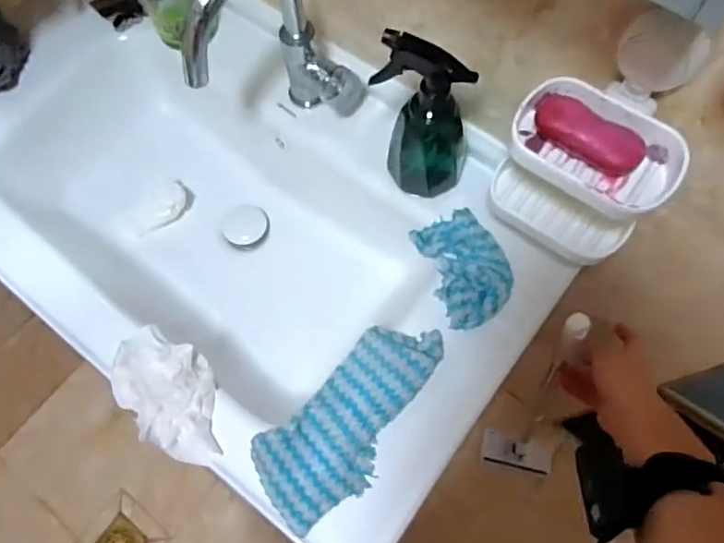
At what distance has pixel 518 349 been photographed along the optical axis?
0.565 metres

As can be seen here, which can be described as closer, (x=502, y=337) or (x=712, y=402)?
(x=502, y=337)

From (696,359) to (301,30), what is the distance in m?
0.613

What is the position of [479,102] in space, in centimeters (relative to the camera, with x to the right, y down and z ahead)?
(12.9, -18.6, 60.2)

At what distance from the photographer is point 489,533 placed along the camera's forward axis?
3.685 feet

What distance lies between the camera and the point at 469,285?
56.7cm

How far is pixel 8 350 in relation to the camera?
3.488 feet

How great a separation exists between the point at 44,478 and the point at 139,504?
214mm

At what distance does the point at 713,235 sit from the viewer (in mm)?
536

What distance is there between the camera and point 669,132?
440 mm

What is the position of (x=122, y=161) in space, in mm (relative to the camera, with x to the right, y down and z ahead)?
(-335, -154, 750)

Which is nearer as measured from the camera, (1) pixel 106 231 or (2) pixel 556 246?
(2) pixel 556 246

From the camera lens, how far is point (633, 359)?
1.691 feet

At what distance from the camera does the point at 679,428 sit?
0.459m

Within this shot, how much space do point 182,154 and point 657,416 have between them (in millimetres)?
663

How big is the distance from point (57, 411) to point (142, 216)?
0.740 metres

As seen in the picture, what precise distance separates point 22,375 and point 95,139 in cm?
66.3

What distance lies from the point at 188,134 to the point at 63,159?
16.8 cm

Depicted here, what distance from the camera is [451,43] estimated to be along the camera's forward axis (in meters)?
0.557

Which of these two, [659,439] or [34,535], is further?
[34,535]

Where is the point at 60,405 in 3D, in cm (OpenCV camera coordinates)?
(-69.6, 31.0, 122.7)

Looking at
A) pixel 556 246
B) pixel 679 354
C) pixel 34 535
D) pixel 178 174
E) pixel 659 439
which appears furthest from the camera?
pixel 34 535

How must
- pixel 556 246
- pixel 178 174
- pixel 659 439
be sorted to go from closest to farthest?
pixel 659 439
pixel 556 246
pixel 178 174
